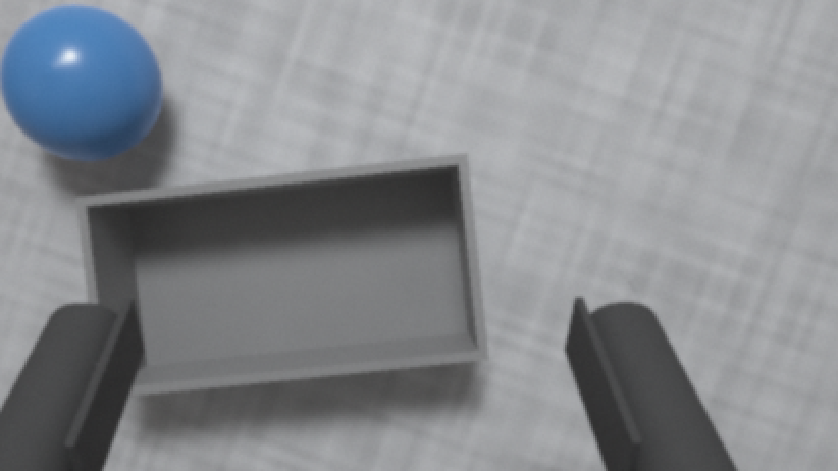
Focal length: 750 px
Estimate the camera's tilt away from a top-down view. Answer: 2 deg
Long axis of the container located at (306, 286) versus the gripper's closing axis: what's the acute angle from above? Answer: 6 deg
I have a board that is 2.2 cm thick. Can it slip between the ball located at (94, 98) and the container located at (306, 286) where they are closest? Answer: no
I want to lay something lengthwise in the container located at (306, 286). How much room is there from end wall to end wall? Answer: 10.0 cm
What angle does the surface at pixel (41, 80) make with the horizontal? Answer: 9 deg
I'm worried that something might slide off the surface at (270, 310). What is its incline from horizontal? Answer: 0 deg
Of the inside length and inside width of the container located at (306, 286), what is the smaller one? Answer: 4.9 cm
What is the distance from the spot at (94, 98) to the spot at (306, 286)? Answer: 8.1 cm
